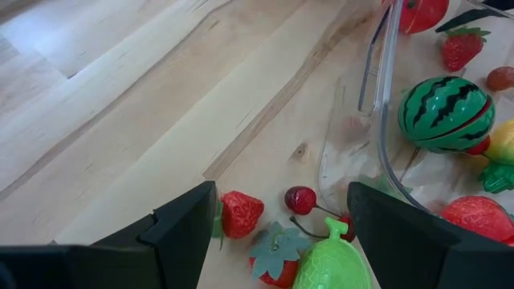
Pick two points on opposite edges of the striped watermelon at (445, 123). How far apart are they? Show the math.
True size ≈ 5.8 cm
Opposite edges: (442, 152), (451, 76)
Apparent size = √((451 − 442)² + (152 − 76)²) = 77 px
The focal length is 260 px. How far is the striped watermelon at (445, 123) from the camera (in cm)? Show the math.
Depth = focal length × true size / apparent size = 260 × 5.8 / 77 = 19.6 cm
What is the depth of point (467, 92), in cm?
18.4
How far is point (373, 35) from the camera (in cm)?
27.2
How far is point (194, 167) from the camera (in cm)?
20.2
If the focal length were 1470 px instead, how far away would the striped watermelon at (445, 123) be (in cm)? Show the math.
Depth = focal length × true size / apparent size = 1470 × 5.8 / 77 = 110.7 cm
